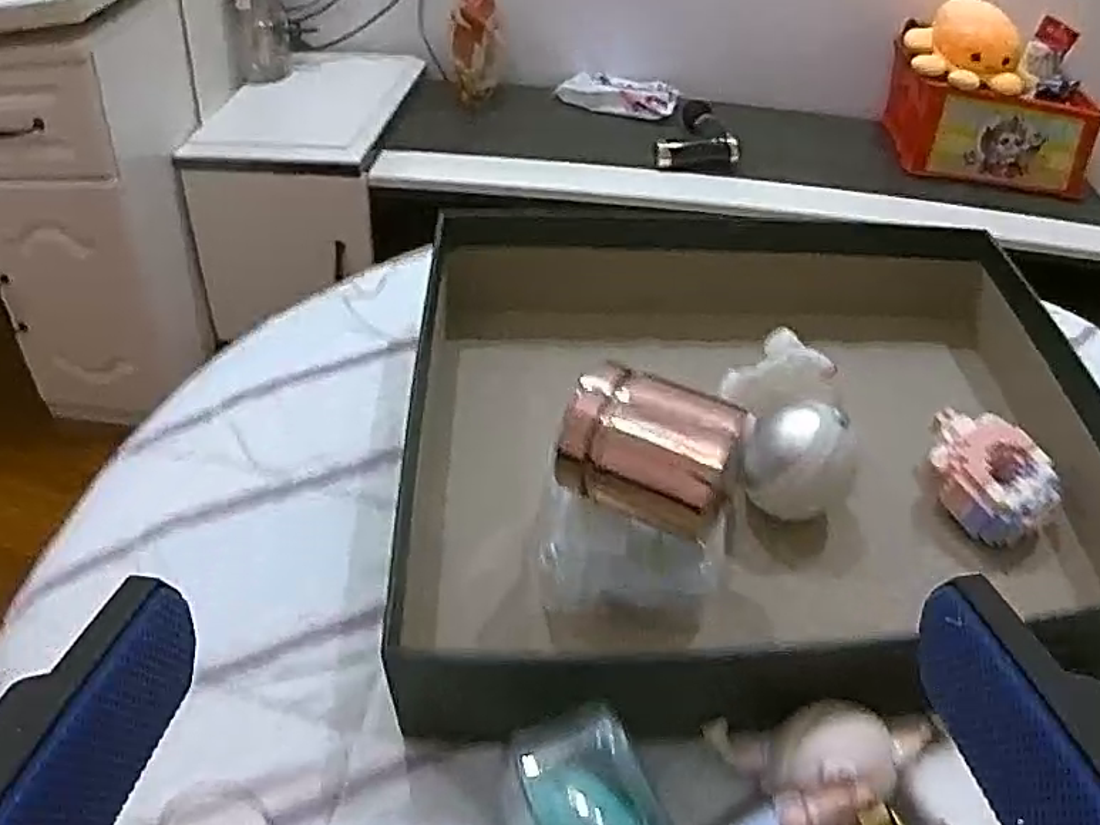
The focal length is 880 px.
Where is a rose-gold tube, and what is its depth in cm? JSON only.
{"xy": [643, 444], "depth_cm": 26.3}
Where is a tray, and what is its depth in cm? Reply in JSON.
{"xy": [928, 322], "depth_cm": 43.9}
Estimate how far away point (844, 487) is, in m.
0.319
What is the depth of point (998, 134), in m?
1.213
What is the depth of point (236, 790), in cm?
23.5
